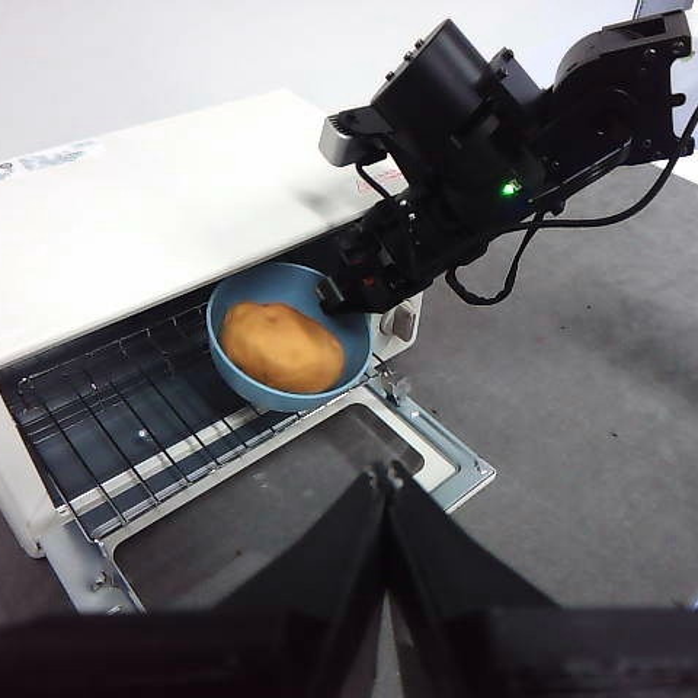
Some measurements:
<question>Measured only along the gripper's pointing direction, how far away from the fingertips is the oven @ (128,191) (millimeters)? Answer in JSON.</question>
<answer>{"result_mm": 377}</answer>
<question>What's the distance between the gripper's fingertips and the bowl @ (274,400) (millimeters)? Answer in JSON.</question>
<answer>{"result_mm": 344}</answer>
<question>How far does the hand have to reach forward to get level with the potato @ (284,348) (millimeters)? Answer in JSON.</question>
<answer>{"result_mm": 335}</answer>
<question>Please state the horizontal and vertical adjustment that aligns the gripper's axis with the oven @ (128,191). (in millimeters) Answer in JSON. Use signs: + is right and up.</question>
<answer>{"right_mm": -183, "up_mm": 12}</answer>
